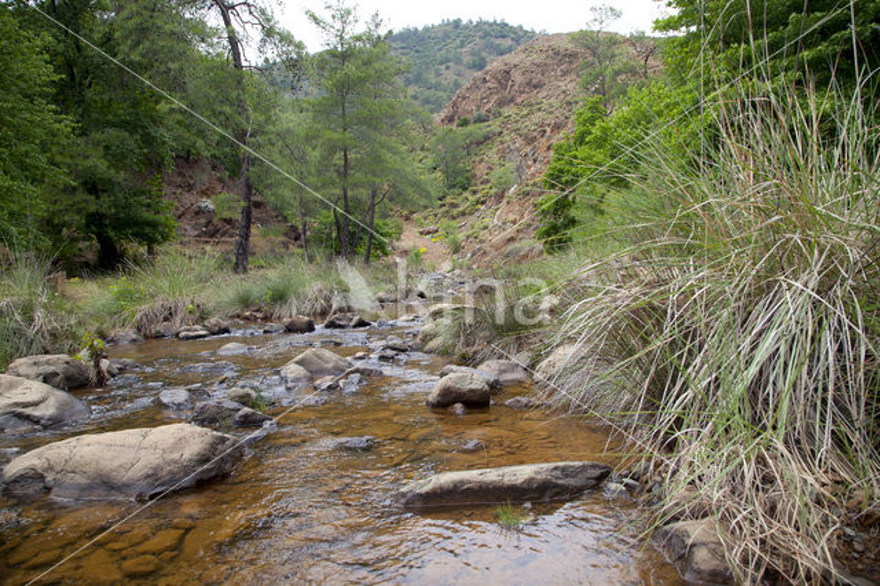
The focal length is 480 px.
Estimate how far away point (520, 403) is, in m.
3.779
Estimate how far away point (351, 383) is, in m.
4.799
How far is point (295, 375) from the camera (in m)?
5.121
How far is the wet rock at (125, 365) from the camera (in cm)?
590.2
